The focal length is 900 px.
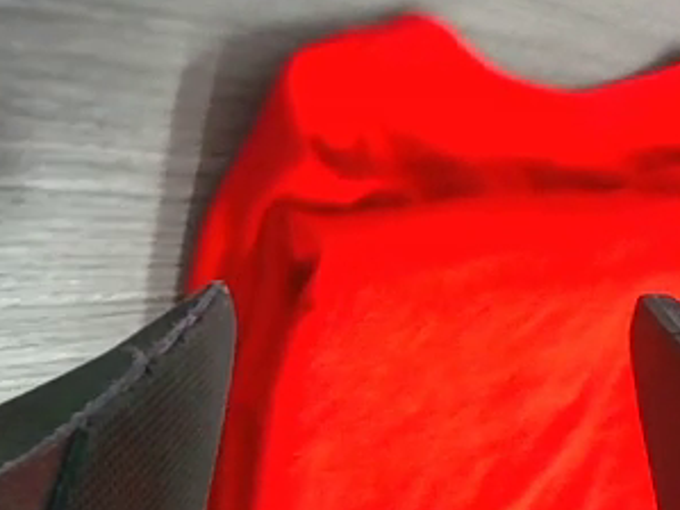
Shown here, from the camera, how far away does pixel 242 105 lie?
0.632ft

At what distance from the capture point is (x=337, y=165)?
20.6cm

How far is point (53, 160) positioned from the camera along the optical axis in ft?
0.557

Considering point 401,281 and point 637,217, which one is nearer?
point 401,281

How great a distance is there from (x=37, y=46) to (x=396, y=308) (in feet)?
0.317

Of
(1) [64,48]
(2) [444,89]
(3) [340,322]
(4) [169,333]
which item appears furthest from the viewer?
(2) [444,89]

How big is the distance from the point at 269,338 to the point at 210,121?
0.048 metres

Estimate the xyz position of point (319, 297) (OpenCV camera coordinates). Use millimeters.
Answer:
(-4, 9, 195)

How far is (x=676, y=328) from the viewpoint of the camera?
117mm

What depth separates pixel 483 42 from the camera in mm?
237

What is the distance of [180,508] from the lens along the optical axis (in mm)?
120

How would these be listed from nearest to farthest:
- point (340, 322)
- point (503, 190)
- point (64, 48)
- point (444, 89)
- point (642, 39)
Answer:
point (64, 48) → point (340, 322) → point (444, 89) → point (503, 190) → point (642, 39)

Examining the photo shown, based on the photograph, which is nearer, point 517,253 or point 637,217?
point 517,253

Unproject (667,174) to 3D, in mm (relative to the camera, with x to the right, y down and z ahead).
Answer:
(117, -29, 306)

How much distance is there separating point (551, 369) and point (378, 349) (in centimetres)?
7.3

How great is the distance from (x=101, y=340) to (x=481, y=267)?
0.091 meters

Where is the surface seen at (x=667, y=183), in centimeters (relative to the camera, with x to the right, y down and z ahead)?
(11.6, -2.5, 30.5)

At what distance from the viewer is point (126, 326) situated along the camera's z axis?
7.62 inches

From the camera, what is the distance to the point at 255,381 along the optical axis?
7.94 inches

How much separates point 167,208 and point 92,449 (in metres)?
0.103

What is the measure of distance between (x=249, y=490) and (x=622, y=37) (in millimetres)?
183

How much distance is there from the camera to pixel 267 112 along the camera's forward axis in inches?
7.60

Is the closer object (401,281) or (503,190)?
(401,281)
